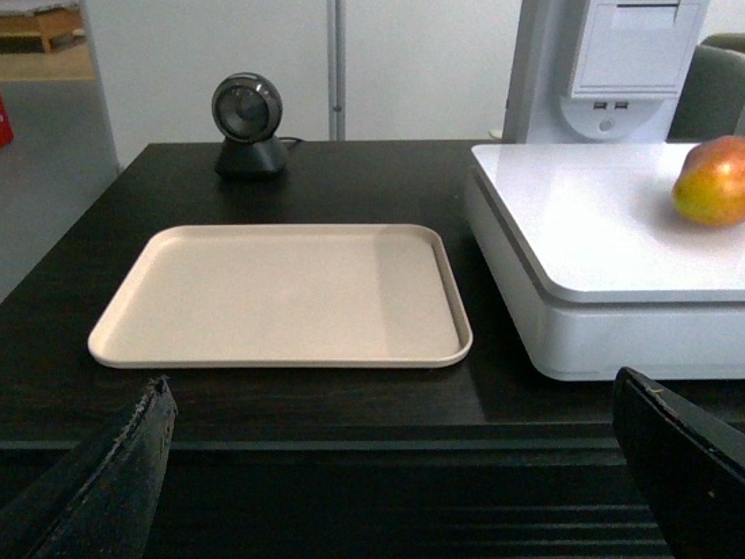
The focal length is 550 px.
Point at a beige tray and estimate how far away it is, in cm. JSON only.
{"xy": [215, 296], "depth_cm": 49.5}
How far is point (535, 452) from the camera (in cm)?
36.5
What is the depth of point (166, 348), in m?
0.433
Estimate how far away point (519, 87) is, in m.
0.660
